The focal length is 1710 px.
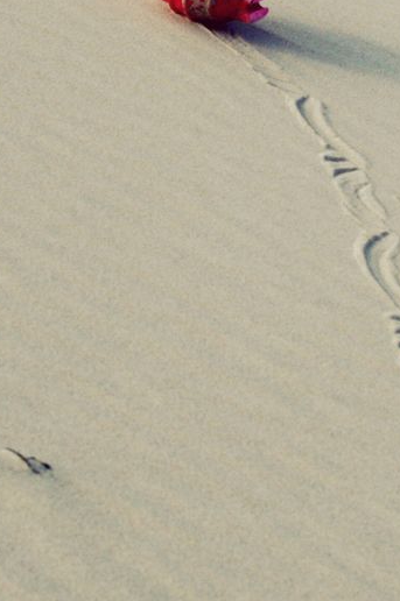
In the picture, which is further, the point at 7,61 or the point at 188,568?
the point at 7,61

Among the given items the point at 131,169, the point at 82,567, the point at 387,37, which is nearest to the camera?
the point at 82,567

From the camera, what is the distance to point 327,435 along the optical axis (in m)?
3.55

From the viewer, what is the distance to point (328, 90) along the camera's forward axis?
505cm

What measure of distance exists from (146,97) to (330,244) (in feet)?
2.77

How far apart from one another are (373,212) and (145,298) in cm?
86

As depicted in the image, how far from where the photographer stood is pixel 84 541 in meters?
3.12

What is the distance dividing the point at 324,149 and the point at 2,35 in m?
1.02

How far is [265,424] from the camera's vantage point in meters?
3.55

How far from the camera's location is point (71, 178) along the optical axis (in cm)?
431

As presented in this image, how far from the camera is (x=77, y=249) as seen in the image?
402cm

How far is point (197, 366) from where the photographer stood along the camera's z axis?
12.1 feet

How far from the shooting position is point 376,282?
4145 mm

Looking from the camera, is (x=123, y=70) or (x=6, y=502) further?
(x=123, y=70)

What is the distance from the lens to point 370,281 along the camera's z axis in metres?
4.15

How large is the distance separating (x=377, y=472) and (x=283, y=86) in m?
1.84

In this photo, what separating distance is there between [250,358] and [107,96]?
1.28 meters

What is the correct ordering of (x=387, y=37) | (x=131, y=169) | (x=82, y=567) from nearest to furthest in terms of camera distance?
(x=82, y=567), (x=131, y=169), (x=387, y=37)

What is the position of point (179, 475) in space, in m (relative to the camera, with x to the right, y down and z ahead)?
(-0.04, 0.34, 3.34)

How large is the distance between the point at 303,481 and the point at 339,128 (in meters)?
1.70

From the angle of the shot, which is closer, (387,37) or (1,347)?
(1,347)

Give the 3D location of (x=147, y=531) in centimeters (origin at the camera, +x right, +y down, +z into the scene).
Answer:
(-9, 42, 318)

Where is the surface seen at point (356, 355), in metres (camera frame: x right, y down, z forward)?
(0.35, 0.12, 3.85)
